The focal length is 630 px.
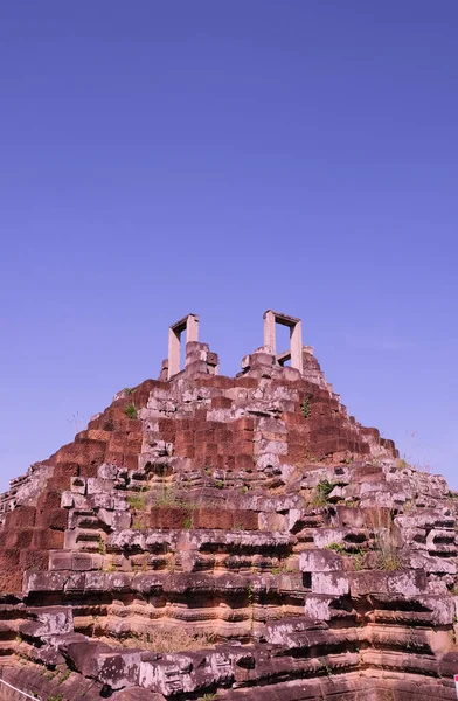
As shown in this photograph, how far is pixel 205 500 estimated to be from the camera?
12125 millimetres

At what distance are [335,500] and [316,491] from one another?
643 millimetres

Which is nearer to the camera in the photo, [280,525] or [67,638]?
[67,638]

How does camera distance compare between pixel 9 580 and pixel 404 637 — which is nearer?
pixel 404 637

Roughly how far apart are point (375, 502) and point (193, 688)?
4.89m

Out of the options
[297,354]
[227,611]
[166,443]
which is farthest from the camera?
[297,354]

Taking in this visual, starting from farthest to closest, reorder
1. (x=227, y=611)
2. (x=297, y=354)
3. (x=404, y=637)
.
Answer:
(x=297, y=354)
(x=227, y=611)
(x=404, y=637)

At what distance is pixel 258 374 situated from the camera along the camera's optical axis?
1565 centimetres

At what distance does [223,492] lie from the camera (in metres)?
12.6

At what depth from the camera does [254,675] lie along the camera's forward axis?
7.43 metres

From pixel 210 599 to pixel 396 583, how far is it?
11.0 feet

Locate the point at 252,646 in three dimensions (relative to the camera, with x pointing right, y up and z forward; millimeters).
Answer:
(306, -3786, 8086)

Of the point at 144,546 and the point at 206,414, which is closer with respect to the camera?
the point at 144,546

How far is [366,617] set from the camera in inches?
354

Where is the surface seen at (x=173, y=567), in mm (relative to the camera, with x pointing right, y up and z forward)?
(-969, -3784, 11047)

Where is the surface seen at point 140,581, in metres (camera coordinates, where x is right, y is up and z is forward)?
(-1.51, -3.96, 10.85)

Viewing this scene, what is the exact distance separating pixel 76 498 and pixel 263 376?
5.59 metres

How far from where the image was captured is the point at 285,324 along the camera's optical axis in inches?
685

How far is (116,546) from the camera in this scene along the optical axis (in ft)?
38.3

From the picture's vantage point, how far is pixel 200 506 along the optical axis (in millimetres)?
11961

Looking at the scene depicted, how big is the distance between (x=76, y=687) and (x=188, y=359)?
984 cm

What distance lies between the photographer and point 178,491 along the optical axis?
12695 millimetres

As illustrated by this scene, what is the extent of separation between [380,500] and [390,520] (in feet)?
1.36
